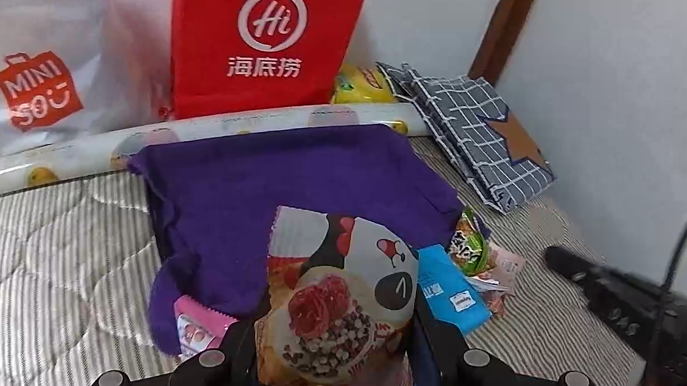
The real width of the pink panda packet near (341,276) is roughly 4 centimetres.
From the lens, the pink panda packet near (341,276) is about 8 centimetres away.
